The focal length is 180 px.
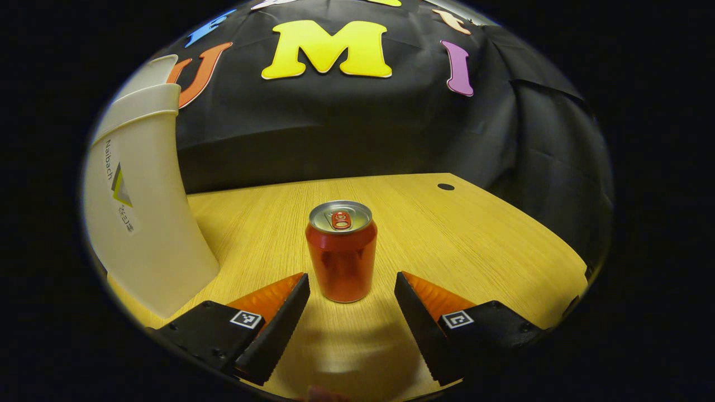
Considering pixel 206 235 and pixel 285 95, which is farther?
pixel 285 95

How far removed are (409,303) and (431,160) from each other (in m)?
0.55

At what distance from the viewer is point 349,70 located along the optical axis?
33.3cm

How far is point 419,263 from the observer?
213 mm

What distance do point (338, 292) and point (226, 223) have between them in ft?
0.94

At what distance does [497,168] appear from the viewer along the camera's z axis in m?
0.59

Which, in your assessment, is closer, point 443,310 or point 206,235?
point 443,310

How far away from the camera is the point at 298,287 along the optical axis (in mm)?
116

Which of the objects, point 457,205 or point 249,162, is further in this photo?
point 249,162

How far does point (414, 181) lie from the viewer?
1.598ft

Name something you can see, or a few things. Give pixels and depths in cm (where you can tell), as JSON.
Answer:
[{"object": "table", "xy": [475, 240], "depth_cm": 24.5}, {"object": "bin", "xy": [139, 201]}, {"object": "pop can", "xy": [341, 252], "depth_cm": 12.5}]

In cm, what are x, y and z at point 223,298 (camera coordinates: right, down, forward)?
(-16.0, 12.9, 14.1)

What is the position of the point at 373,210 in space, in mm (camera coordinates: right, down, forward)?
(33, 13, 342)

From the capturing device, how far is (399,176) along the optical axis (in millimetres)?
528

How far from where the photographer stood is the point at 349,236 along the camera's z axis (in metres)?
0.12

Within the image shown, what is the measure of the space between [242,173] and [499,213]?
676mm

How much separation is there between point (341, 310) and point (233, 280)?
14.6cm

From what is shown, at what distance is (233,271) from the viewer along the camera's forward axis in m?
0.19
